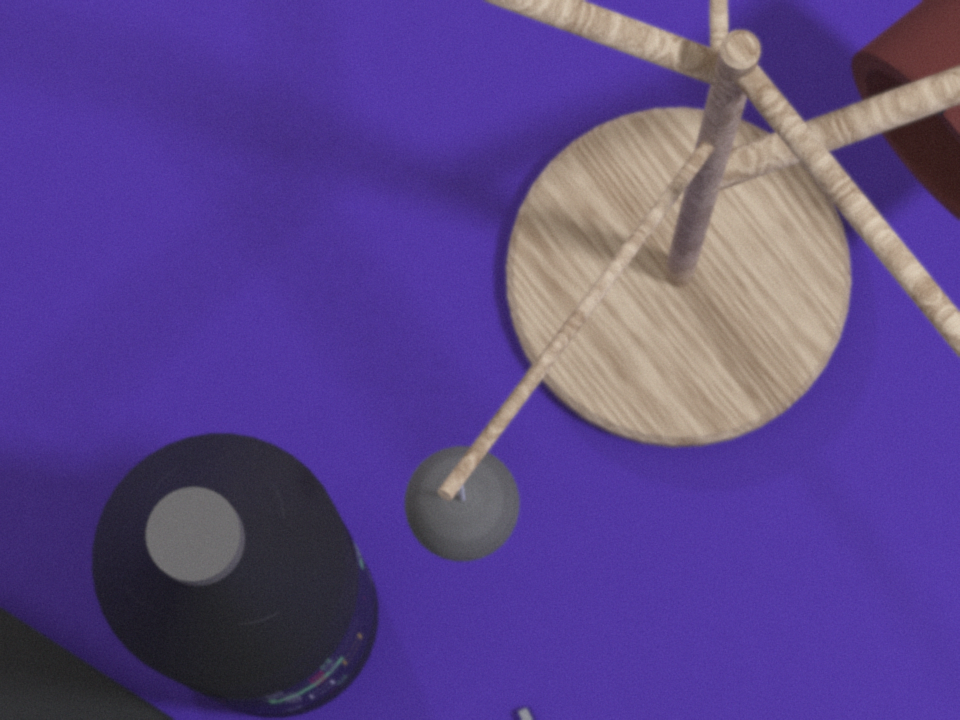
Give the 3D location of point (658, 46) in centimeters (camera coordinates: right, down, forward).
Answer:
(5.6, -9.9, 89.9)

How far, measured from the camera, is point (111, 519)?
97.6 cm

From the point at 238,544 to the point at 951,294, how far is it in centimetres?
43.9

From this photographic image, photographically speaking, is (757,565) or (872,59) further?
(757,565)

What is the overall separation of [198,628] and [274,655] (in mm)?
34

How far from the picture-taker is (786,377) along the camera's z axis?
3.982 feet

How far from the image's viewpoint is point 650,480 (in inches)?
48.08

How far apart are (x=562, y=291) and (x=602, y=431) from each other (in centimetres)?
6.3

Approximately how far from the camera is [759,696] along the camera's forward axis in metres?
1.205

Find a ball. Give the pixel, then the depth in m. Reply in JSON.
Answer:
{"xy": [459, 518], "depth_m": 0.965}

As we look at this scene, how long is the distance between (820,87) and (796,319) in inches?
4.24

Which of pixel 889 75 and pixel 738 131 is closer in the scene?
pixel 889 75

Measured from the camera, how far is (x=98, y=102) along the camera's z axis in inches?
49.33

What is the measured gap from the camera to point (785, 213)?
1.226 meters

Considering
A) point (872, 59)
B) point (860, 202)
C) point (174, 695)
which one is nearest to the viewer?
point (860, 202)

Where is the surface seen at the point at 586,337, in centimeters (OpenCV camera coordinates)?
(4.5, -1.0, 121.8)

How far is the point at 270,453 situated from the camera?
0.983 m

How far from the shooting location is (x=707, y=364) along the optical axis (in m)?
1.215
